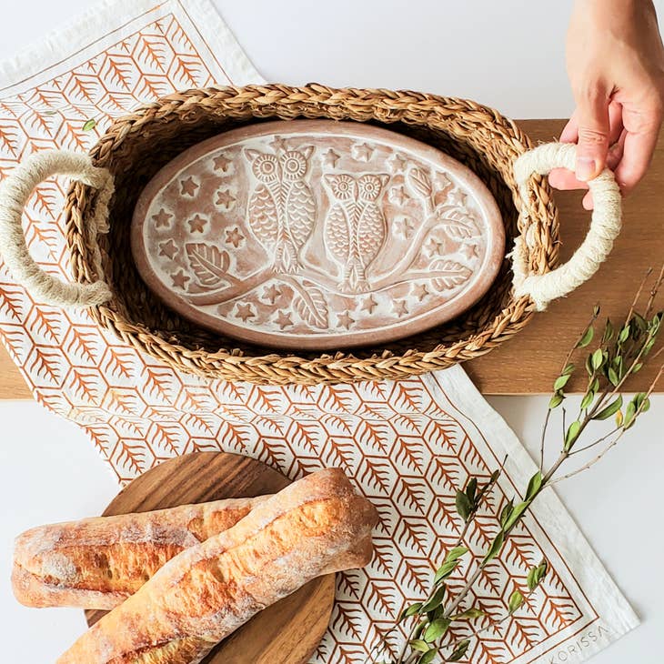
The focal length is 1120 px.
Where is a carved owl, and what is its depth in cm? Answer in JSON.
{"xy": [281, 204], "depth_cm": 80.1}
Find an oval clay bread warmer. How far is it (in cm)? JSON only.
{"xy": [317, 235], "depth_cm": 80.2}
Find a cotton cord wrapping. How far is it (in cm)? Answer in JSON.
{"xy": [588, 245], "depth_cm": 67.5}
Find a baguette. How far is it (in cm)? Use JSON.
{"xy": [112, 552], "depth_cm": 75.9}
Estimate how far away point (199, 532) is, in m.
0.762
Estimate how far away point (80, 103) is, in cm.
80.9
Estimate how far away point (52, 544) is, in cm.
76.1
